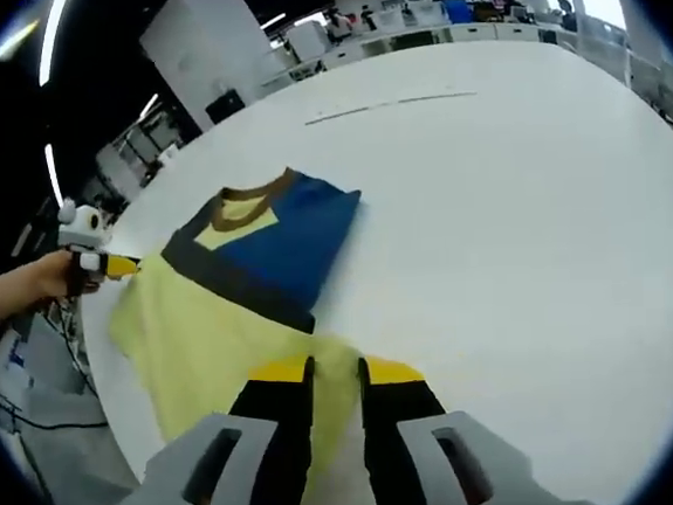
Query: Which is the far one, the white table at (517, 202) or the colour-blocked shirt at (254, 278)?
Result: the colour-blocked shirt
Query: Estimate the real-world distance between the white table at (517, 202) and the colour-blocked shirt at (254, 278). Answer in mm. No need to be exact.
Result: roughly 203mm
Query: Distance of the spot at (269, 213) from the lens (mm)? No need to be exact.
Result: roughly 240mm
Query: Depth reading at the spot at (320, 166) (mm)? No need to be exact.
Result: roughly 272mm
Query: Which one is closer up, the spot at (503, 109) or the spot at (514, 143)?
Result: the spot at (514, 143)
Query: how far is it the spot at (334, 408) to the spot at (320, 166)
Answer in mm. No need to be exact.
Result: roughly 242mm
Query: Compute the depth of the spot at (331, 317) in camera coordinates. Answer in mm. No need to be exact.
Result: roughly 148mm
